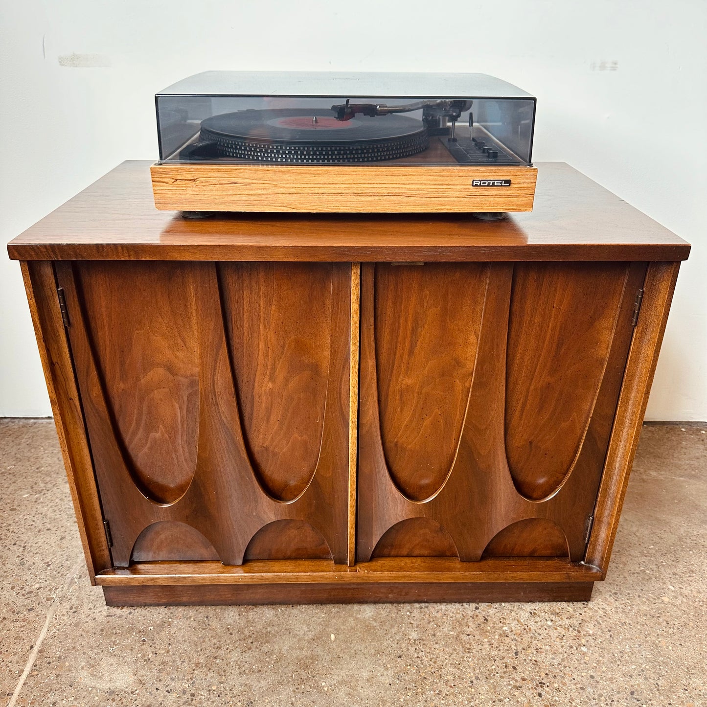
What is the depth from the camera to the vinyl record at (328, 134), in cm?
105.9
